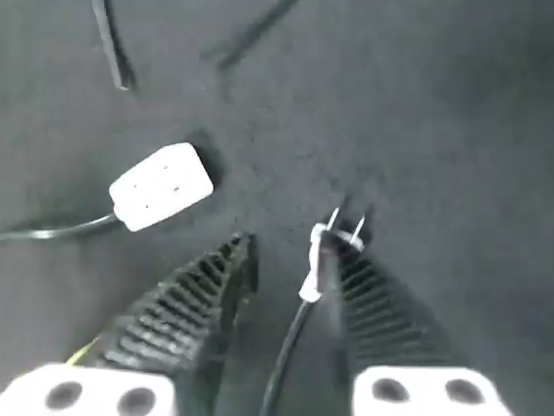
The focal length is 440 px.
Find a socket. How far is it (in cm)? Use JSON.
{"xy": [161, 185], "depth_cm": 23.3}
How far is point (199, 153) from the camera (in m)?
0.240
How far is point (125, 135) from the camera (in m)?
0.253
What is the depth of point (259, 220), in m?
0.236
